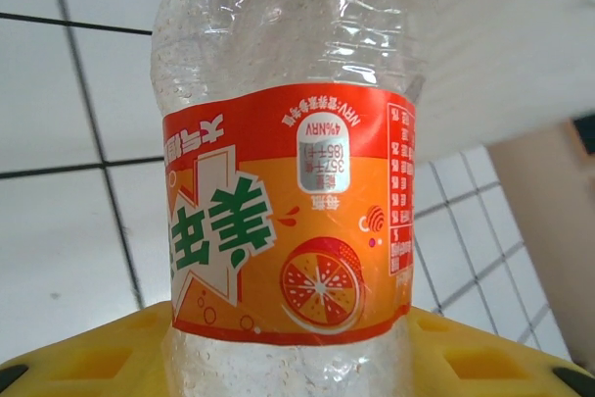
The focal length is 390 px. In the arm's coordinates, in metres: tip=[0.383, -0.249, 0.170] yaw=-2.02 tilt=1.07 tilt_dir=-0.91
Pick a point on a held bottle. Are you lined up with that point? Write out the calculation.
Held bottle: at (292, 203)
Going straight down, the gripper lands at: (285, 326)
Gap right in the picture ≈ -0.024 m
Gap up in the picture ≈ 0.015 m
Picture right, in the arm's axes = (cos(yaw), sin(yaw)) = (cos(-2.02), sin(-2.02)) = (-0.434, -0.901)
Picture up, in the arm's axes = (-sin(yaw), cos(yaw)) = (0.901, -0.434)
Move = gap right × picture right + gap up × picture up = -0.024 × (-0.434, -0.901) + 0.015 × (0.901, -0.434) = (0.024, 0.015) m
New position = tip + move = (0.383, -0.249) + (0.024, 0.015) = (0.407, -0.234) m
Distance to move = √(0.024² + 0.015²) = 0.028 m
Lined up (within 0.02 m)? 0.028 ≥ 0.02, so no
